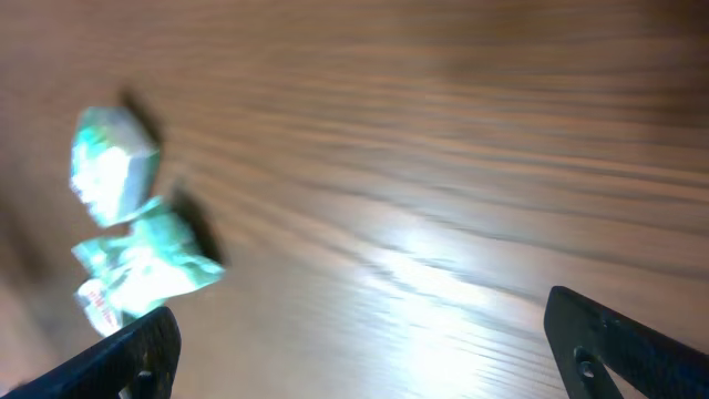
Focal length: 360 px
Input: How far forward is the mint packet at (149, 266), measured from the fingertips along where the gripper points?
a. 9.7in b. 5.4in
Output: b. 5.4in
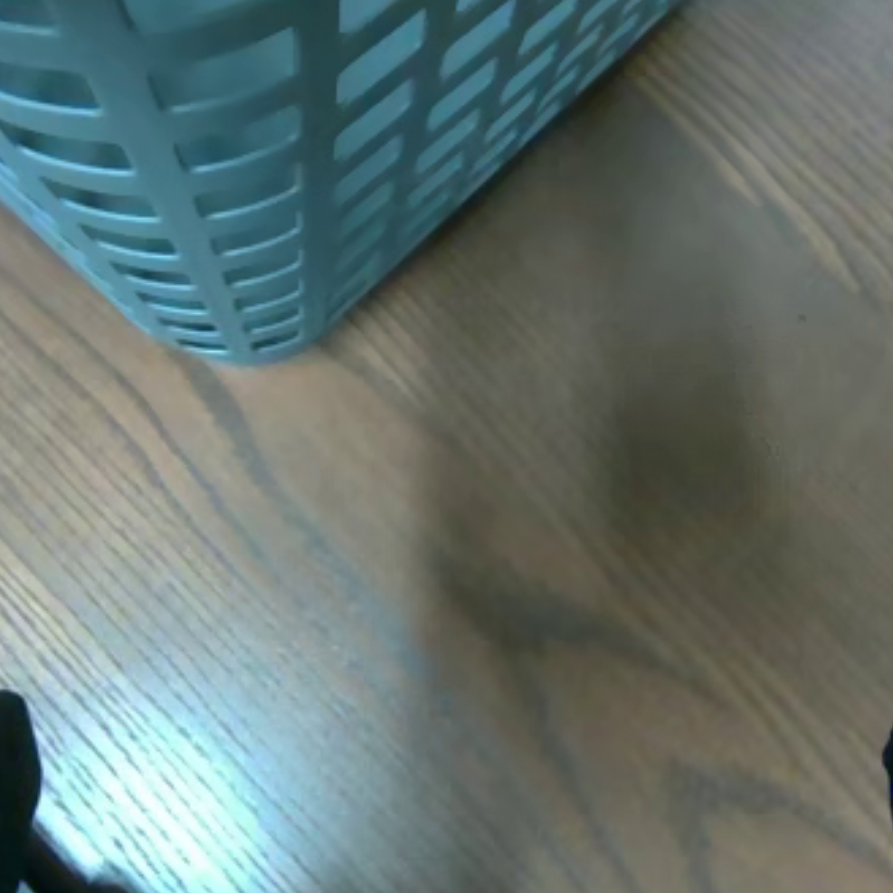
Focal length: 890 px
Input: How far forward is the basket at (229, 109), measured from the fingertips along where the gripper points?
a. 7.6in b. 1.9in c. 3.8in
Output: c. 3.8in
